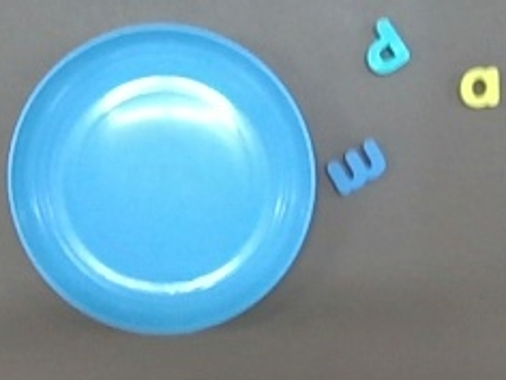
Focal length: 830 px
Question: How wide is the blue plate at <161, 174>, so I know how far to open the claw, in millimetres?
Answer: 197 mm

